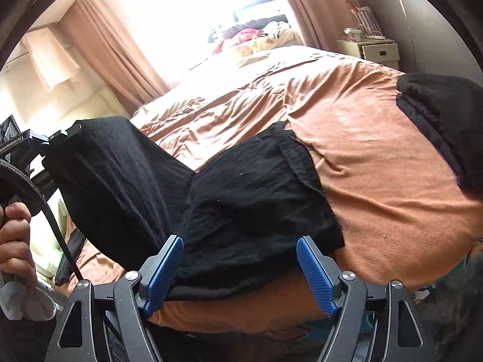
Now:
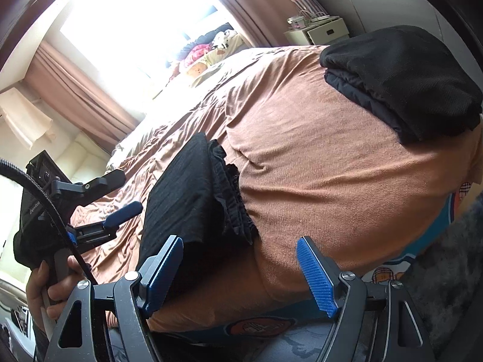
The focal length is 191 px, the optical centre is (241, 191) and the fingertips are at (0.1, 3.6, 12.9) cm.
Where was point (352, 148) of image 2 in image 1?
[424, 178]
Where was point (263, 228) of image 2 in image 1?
[345, 234]
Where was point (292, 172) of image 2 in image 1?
[372, 184]
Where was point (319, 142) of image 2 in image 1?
[396, 162]
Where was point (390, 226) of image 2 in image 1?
[445, 255]
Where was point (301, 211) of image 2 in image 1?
[383, 226]
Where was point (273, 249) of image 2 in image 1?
[356, 259]
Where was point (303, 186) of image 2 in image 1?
[384, 201]
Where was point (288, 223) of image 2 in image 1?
[371, 235]
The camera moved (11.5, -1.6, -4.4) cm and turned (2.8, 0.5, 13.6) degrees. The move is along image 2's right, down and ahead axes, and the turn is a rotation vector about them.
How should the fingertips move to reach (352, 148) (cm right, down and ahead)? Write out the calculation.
Match in image 1: (424, 178)
Lens distortion: too large to triangulate
Depth by eye ≈ 25.3 cm
Right of the camera ≈ 17.2 cm
Down from the camera ≈ -6.7 cm
Offset = (right, down, depth) − fingertips = (17.2, -6.7, 25.3) − (0.1, 3.6, 12.9) = (17.1, -10.3, 12.4) cm
Is that point where the fingertips would close? no
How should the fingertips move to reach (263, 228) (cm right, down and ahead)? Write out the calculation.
Match in image 1: (345, 234)
Lens distortion: too large to triangulate
Depth by eye ≈ 26.5 cm
Right of the camera = (x − centre x) × depth ÷ focal length = (263 − 241) × 26.5 ÷ 191 = 3.1 cm
Down from the camera = (y − centre y) × depth ÷ focal length = (228 − 191) × 26.5 ÷ 191 = 5.1 cm
Offset = (right, down, depth) − fingertips = (3.1, 5.1, 26.5) − (0.1, 3.6, 12.9) = (3.0, 1.5, 13.6) cm
Is that point where the fingertips would close? no
